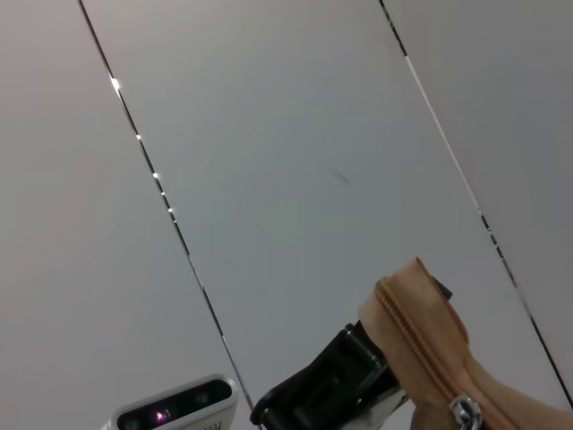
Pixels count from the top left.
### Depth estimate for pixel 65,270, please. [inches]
27.0 inches

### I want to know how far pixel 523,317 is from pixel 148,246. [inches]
20.2 inches

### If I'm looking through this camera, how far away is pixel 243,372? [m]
0.698 metres

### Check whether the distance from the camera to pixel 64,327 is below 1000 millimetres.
Yes

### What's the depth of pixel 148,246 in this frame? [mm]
701 millimetres

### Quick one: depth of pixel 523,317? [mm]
748 millimetres

